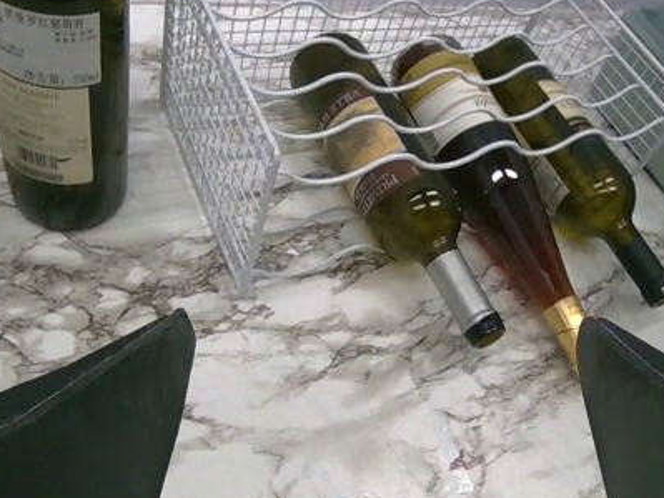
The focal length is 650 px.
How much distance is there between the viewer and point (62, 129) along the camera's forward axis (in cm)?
39.4

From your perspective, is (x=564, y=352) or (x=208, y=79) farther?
(x=564, y=352)

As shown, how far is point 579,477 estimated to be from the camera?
0.445 m

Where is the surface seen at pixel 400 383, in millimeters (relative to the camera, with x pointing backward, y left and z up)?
(-460, -49, -95)

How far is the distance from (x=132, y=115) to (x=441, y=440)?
354 millimetres

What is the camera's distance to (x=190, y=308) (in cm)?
45.8

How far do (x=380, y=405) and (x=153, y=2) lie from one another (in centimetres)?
44.6

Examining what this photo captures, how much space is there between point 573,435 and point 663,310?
178 mm

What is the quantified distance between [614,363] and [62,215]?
0.413m

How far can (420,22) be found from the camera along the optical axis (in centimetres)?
75.0

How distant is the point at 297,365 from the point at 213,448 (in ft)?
0.256

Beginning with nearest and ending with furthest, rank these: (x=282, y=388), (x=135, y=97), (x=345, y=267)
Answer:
(x=282, y=388) < (x=345, y=267) < (x=135, y=97)

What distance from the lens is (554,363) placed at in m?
0.500

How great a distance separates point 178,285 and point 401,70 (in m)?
0.272

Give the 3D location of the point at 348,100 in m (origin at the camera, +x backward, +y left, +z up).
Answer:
(-0.515, -0.014, 0.116)

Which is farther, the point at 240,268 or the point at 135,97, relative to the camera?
the point at 135,97

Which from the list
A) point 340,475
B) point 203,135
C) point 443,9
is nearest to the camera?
point 340,475

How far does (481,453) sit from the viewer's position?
0.440 metres

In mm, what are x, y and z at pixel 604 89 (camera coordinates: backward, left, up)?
(-604, -264, 155)

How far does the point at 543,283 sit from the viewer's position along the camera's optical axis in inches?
19.53

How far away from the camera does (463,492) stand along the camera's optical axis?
1.379ft

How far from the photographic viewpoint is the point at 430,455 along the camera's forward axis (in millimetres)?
432

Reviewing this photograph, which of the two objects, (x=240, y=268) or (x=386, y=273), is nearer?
(x=240, y=268)
